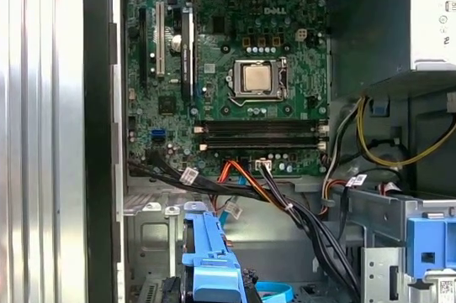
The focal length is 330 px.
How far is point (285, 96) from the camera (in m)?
0.40
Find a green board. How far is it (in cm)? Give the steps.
Position in the image: (261, 21)
Edges: (128, 76), (326, 76)
Size in the image = 326 - 128 = 198 px
Real size ~ 24.2 cm
Depth = focal length * real size / size in the image = 330 * 24.2 / 198 = 40.3 cm
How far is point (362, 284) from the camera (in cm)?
26.7
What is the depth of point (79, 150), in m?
0.42
